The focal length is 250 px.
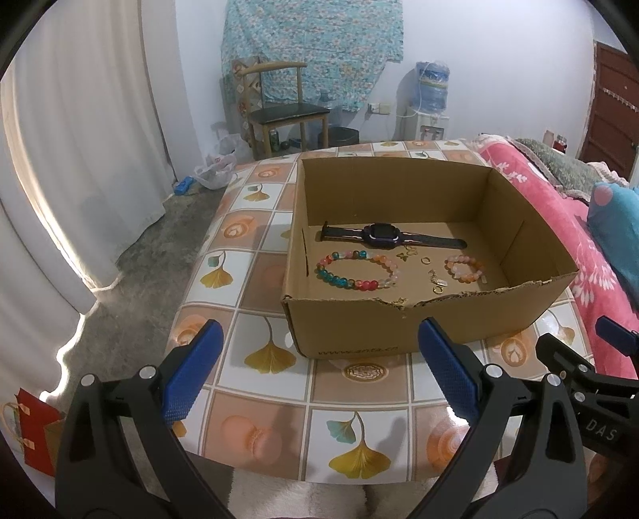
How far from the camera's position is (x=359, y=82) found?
4.769 feet

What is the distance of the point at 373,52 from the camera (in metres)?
1.278

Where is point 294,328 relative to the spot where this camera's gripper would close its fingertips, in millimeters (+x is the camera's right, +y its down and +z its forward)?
(-20, 21, 48)

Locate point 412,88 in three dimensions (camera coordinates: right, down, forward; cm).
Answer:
(67.6, -123.2, 142.2)

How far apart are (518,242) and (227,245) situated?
0.417 metres

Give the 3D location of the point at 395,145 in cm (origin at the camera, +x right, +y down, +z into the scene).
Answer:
(20.5, -30.4, 61.1)

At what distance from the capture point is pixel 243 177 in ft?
1.715

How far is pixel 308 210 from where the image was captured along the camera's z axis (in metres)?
0.351

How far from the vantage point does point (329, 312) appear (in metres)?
0.157

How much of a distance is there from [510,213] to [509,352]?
0.187 meters

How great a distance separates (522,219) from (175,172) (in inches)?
72.79

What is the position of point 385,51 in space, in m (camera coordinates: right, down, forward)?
(0.460, -1.445, 1.257)

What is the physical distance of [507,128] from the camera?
1446 mm

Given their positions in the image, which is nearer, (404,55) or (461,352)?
(461,352)

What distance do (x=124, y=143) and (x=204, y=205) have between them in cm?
62.1

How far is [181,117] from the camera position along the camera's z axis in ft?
3.833

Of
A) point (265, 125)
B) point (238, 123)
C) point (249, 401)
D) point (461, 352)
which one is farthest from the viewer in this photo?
point (238, 123)

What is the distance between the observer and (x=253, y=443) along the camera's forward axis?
168 mm

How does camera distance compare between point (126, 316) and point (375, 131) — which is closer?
point (126, 316)

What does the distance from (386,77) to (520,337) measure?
1.851m

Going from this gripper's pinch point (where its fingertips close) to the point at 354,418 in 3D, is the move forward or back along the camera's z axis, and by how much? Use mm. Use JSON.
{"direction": "forward", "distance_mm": 54}

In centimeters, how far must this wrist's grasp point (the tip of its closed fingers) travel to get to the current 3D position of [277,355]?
13.1

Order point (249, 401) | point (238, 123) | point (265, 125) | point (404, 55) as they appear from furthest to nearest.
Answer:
1. point (238, 123)
2. point (404, 55)
3. point (265, 125)
4. point (249, 401)

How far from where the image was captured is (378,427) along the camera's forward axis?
0.177 m

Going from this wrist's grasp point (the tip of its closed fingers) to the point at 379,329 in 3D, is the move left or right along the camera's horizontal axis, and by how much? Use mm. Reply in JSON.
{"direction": "right", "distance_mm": 44}

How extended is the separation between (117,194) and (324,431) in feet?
4.472

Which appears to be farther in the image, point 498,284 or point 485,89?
point 485,89
